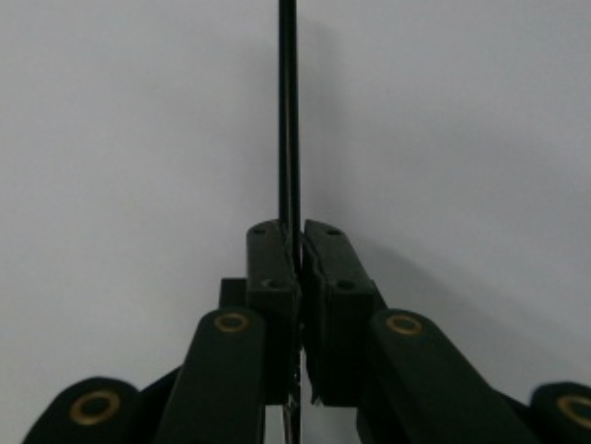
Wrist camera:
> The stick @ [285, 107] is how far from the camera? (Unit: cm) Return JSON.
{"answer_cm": 10.5}
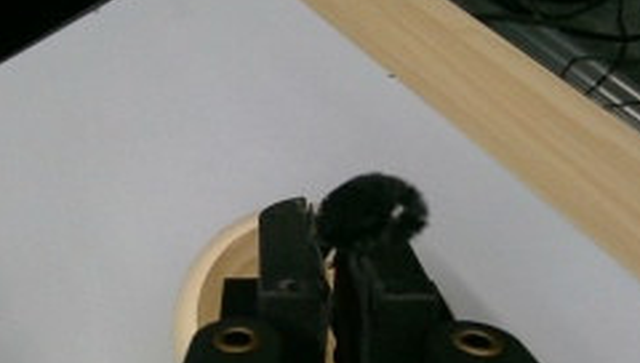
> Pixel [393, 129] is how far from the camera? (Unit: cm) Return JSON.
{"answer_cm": 38.0}
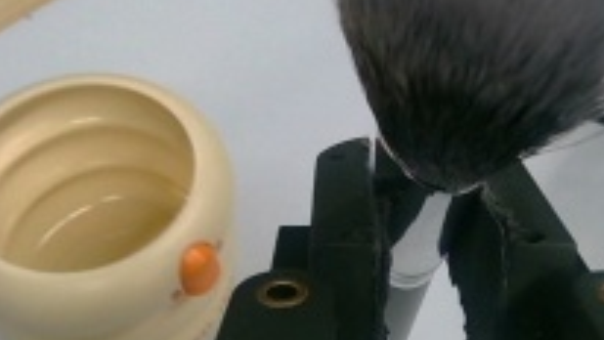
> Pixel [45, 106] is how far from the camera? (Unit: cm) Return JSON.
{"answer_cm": 25.5}
